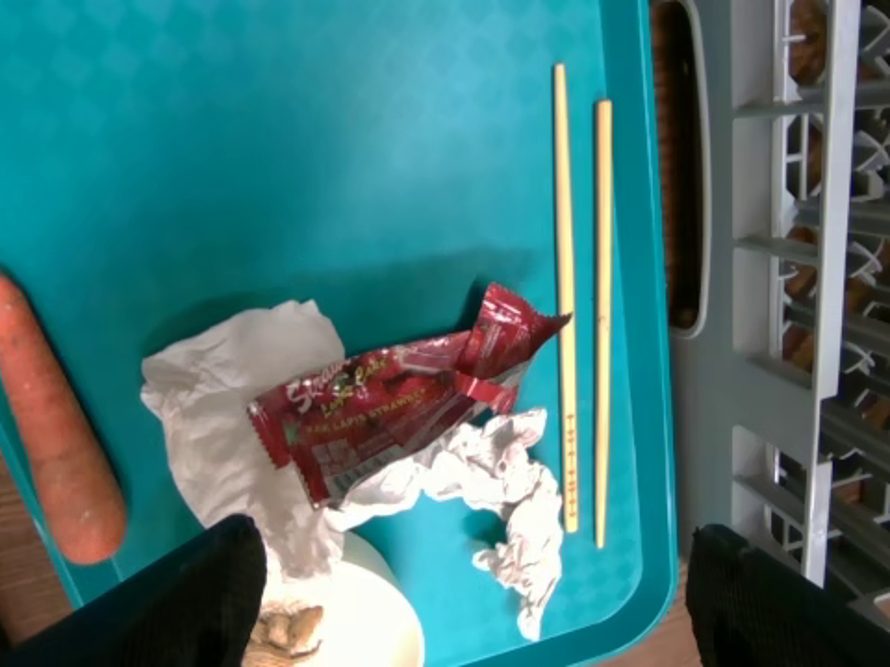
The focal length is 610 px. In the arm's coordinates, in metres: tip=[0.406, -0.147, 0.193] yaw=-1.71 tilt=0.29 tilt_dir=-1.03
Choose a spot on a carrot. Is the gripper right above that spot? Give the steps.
Carrot: at (78, 491)
Where the gripper would land: (381, 295)
Gap right in the image: about -0.129 m
Gap up in the image: about -0.074 m
Image right, in the arm's axes = (cos(yaw), sin(yaw)) = (cos(-1.71), sin(-1.71)) = (-0.139, -0.990)
Image up, in the arm's axes = (-sin(yaw), cos(yaw)) = (0.990, -0.139)
Move = gap right * image right + gap up * image up = -0.129 * (-0.139, -0.990) + (-0.074) * (0.990, -0.139) = (-0.055, 0.138) m
New position = tip + move = (0.406, -0.147) + (-0.055, 0.138) = (0.351, -0.009) m
Length of the move = sqrt((-0.055)^2 + 0.138^2) = 0.149 m
Lined up (within 0.02 m)? 0.149 >= 0.02, so no
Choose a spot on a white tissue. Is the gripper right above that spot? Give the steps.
White tissue: at (267, 345)
Where the gripper would land: (381, 295)
Gap right in the image: about -0.050 m
Gap up in the image: about -0.017 m
Image right, in the arm's axes = (cos(yaw), sin(yaw)) = (cos(-1.71), sin(-1.71)) = (-0.139, -0.990)
Image up, in the arm's axes = (-sin(yaw), cos(yaw)) = (0.990, -0.139)
Move = gap right * image right + gap up * image up = -0.050 * (-0.139, -0.990) + (-0.017) * (0.990, -0.139) = (-0.010, 0.052) m
New position = tip + move = (0.406, -0.147) + (-0.010, 0.052) = (0.396, -0.095) m
Length of the move = sqrt((-0.010)^2 + 0.052^2) = 0.053 m
Lined up (within 0.02 m)? 0.053 >= 0.02, so no
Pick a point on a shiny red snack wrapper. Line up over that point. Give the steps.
Shiny red snack wrapper: at (351, 417)
Where the gripper would land: (381, 295)
Gap right in the image: about -0.016 m
Gap up in the image: about -0.045 m
Image right, in the arm's axes = (cos(yaw), sin(yaw)) = (cos(-1.71), sin(-1.71)) = (-0.139, -0.990)
Image up, in the arm's axes = (-sin(yaw), cos(yaw)) = (0.990, -0.139)
Move = gap right * image right + gap up * image up = -0.016 * (-0.139, -0.990) + (-0.045) * (0.990, -0.139) = (-0.042, 0.022) m
New position = tip + move = (0.406, -0.147) + (-0.042, 0.022) = (0.364, -0.125) m
Length of the move = sqrt((-0.042)^2 + 0.022^2) = 0.047 m
Already lined up (within 0.02 m)? 0.047 >= 0.02, so no
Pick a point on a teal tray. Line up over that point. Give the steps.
Teal tray: at (206, 158)
Where the gripper would land: (381, 295)
Gap right in the image: about -0.069 m
Gap up in the image: about 0.060 m
Image right, in the arm's axes = (cos(yaw), sin(yaw)) = (cos(-1.71), sin(-1.71)) = (-0.139, -0.990)
Image up, in the arm's axes = (-sin(yaw), cos(yaw)) = (0.990, -0.139)
Move = gap right * image right + gap up * image up = -0.069 * (-0.139, -0.990) + 0.060 * (0.990, -0.139) = (0.069, 0.060) m
New position = tip + move = (0.406, -0.147) + (0.069, 0.060) = (0.475, -0.087) m
Length of the move = sqrt(0.069^2 + 0.060^2) = 0.091 m
Already lined up (within 0.02 m)? 0.091 >= 0.02, so no
